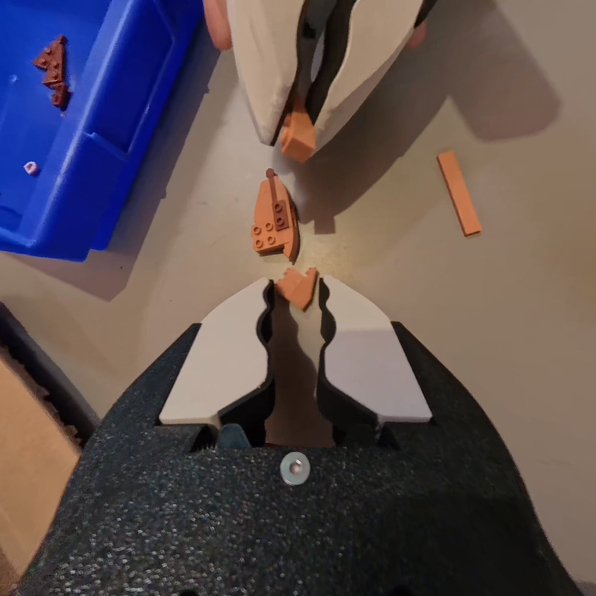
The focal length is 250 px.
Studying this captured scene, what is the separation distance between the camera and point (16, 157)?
185 mm

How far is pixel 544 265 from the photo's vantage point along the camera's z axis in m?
0.13

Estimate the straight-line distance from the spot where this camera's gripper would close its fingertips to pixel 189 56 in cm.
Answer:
17.6

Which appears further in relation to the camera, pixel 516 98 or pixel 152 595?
pixel 516 98

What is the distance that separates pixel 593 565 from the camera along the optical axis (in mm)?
117

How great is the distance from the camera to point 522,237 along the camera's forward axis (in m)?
0.13

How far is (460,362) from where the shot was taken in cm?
13.2

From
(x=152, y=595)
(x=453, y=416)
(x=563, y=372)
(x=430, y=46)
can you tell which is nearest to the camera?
(x=152, y=595)

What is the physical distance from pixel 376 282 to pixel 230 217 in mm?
99

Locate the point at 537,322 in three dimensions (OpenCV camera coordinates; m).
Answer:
(0.122, 0.012, 0.128)

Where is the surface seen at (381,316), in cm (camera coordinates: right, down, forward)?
(3.2, 0.7, 9.7)

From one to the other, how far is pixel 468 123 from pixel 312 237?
0.350 ft

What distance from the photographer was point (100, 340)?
0.17 m

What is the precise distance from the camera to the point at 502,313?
0.429 feet

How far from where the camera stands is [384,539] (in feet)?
0.13

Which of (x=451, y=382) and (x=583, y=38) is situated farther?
(x=583, y=38)

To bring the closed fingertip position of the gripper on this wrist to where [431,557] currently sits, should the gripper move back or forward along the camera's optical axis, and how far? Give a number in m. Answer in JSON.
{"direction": "back", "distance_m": 0.105}

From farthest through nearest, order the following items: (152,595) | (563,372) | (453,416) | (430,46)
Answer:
(430,46) > (563,372) > (453,416) > (152,595)

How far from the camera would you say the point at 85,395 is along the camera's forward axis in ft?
0.54

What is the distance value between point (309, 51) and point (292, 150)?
12.4 cm

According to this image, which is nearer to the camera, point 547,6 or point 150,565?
point 150,565

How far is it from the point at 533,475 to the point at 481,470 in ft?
0.38

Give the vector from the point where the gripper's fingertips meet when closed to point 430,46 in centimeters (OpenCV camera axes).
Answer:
(7.8, -13.8, 0.2)

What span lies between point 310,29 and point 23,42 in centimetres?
22.4

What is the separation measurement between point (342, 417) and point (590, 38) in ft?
0.76

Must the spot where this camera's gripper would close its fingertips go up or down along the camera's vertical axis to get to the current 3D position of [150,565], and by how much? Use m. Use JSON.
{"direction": "down", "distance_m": 0.051}

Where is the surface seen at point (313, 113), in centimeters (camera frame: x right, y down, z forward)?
(0.6, -6.9, 9.3)
